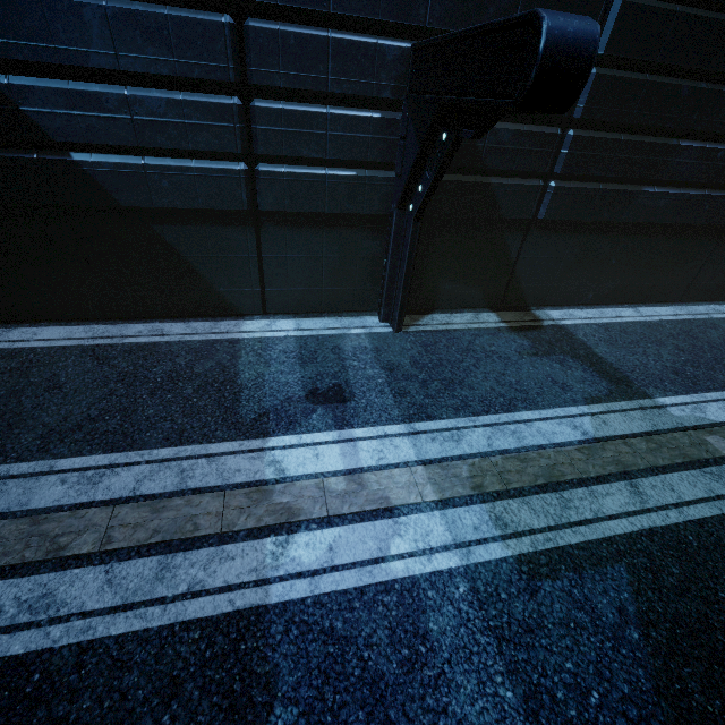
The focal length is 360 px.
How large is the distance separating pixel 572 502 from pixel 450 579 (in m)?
2.17

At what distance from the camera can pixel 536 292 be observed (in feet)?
31.2

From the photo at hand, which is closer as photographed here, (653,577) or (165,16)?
(653,577)

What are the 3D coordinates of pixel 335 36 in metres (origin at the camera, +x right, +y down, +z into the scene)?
(-0.40, -4.95, 5.51)

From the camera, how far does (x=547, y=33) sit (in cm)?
306

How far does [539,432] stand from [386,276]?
4.24 metres

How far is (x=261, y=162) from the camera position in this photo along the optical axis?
6418 mm

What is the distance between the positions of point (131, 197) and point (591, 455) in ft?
28.4

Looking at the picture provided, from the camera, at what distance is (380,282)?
837cm

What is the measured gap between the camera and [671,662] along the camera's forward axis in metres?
3.57

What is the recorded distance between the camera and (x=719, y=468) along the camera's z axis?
225 inches

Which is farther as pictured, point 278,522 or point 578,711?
point 278,522

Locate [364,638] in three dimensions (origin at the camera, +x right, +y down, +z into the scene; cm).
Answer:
(2, 267, 351)

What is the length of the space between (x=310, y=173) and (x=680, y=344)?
942 cm

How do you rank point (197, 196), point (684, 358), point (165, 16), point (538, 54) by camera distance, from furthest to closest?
point (684, 358)
point (197, 196)
point (165, 16)
point (538, 54)

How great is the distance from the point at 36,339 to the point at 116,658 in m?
6.20

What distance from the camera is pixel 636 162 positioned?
772cm

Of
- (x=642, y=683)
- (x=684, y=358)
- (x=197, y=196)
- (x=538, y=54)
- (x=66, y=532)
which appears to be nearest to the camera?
(x=538, y=54)

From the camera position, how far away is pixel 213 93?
576 cm

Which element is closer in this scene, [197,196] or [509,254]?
[197,196]

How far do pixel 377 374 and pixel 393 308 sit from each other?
1.94 metres

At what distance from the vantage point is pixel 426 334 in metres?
8.20

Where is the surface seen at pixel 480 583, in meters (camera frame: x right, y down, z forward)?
(1.31, 2.45, 4.00)
